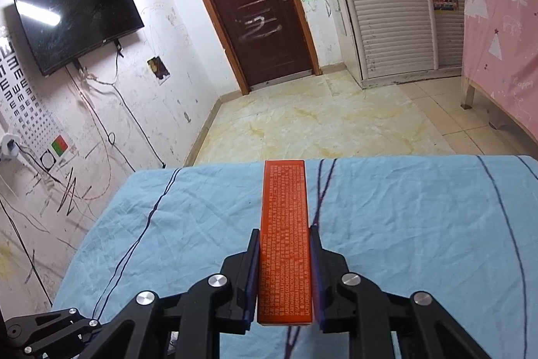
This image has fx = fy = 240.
Based on this photo, what's the distance between the sheet at [412, 223] and the long orange box at [285, 294]?
1: 12 centimetres
2: 7 centimetres
3: 4 centimetres
4: 21 centimetres
1

